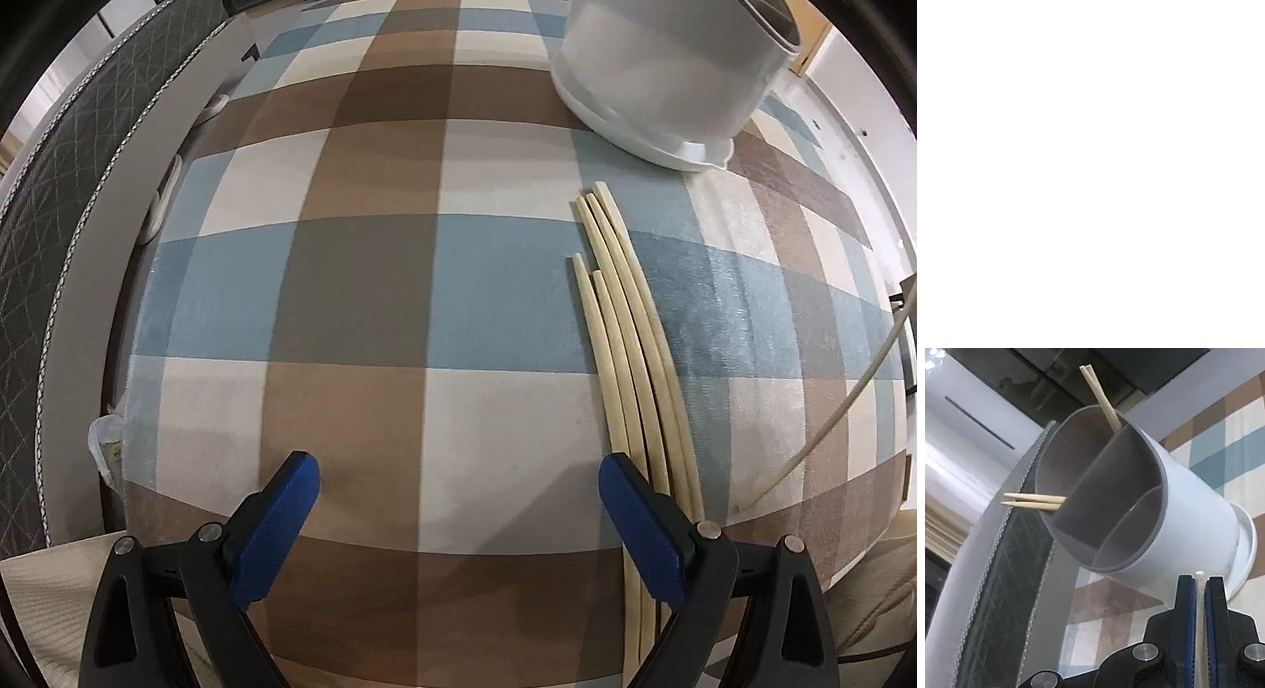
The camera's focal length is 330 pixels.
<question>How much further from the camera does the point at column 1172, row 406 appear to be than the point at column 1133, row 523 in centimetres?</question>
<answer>130.1 cm</answer>
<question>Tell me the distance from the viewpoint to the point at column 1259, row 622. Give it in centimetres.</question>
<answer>21.9 cm</answer>
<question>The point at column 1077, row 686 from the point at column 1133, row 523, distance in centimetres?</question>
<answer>16.9 cm</answer>
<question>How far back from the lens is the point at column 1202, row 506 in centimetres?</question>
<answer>22.7 cm</answer>
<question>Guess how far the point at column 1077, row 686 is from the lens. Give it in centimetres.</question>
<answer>7.6 cm</answer>
